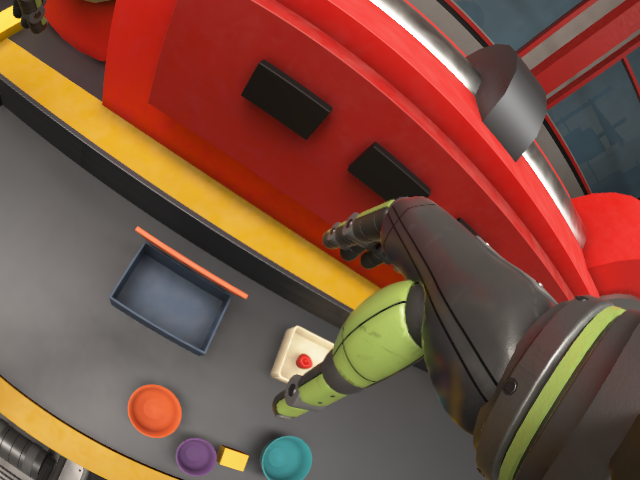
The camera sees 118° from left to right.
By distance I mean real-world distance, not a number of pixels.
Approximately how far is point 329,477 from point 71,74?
1.102 metres

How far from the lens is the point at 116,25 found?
359 mm

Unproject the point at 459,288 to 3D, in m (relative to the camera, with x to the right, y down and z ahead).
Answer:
(0.039, 0.013, 0.080)

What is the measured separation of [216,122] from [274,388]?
0.524m

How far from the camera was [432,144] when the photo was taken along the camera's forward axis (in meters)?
0.370

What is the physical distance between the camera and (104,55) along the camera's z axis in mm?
516

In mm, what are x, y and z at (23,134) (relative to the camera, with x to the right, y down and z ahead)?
(-693, -247, 462)

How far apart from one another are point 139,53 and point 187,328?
0.514 metres

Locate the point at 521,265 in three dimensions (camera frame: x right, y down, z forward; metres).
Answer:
(0.365, 0.046, 0.482)

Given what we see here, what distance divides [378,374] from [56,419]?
582 millimetres

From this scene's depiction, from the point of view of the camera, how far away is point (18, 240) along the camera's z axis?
0.407 m

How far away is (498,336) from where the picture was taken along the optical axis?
2.53 inches

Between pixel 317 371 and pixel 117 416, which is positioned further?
pixel 117 416

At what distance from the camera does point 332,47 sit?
320 millimetres

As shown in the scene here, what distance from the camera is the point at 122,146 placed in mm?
513

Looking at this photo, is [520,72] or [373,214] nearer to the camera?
[373,214]

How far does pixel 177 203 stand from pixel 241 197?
0.448 ft

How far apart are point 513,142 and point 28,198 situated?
926 millimetres

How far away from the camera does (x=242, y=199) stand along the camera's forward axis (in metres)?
0.627

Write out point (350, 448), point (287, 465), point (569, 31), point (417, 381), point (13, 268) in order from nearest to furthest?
point (13, 268) → point (287, 465) → point (350, 448) → point (417, 381) → point (569, 31)

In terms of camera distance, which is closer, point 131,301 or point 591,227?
point 131,301

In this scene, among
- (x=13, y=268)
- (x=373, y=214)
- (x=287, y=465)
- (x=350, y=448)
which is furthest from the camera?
(x=350, y=448)

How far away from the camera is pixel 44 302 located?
407 millimetres
